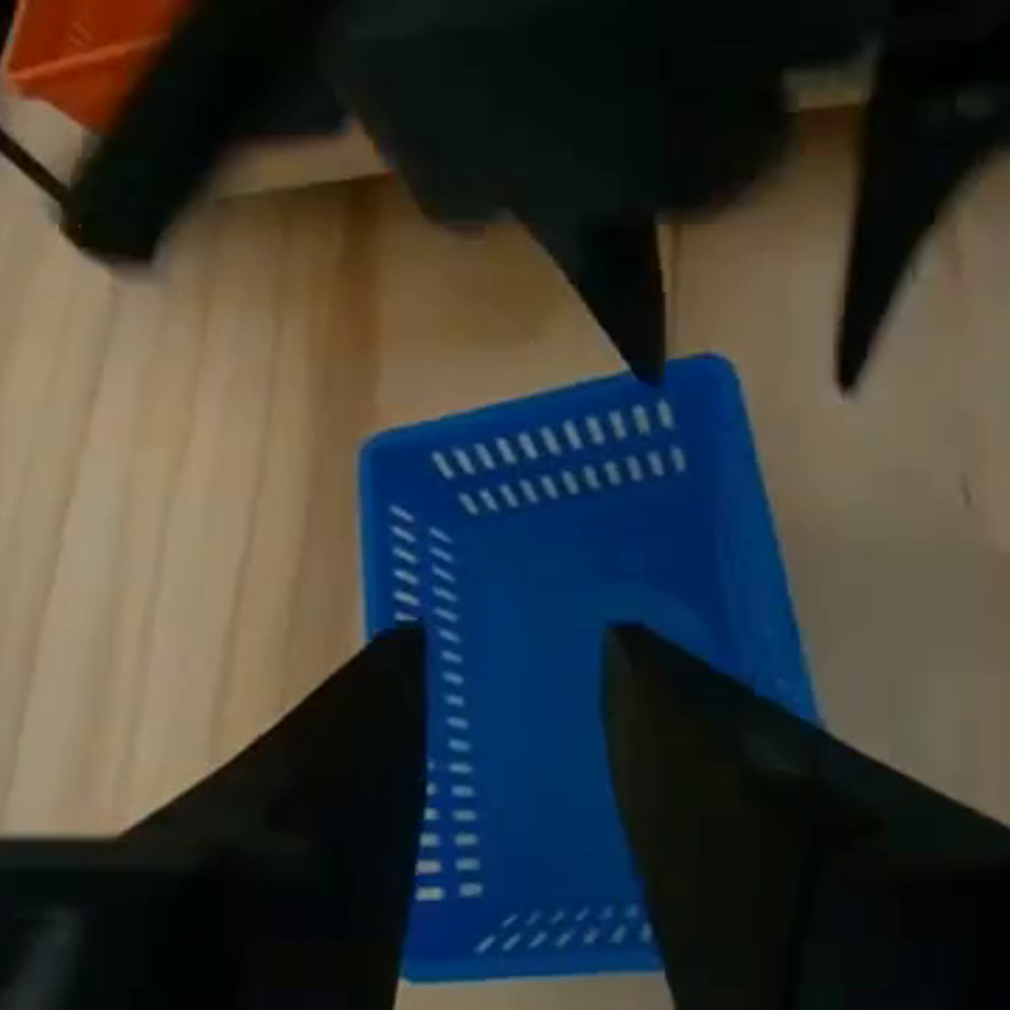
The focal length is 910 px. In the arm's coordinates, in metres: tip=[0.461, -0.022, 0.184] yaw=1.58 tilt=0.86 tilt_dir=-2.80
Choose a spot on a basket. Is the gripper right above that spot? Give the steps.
Basket: at (562, 506)
Going straight down, the gripper lands at: (707, 834)
Offset right in the image ≈ -0.034 m
Offset up in the image ≈ 0.105 m
Image right, in the arm's axes = (cos(yaw), sin(yaw)) = (cos(1.58), sin(1.58)) = (-0.009, 1.000)
Image up, in the arm's axes = (-sin(yaw), cos(yaw)) = (-1.000, -0.009)
Move = offset right × image right + offset up × image up = -0.034 × (-0.009, 1.000) + 0.105 × (-1.000, -0.009) = (-0.105, -0.035) m
Target = tip + move = (0.461, -0.022) + (-0.105, -0.035) = (0.356, -0.057) m
Distance to move = √((-0.105)² + (-0.035)²) = 0.111 m
Lined up (within 0.02 m)? 0.111 ≥ 0.02, so no
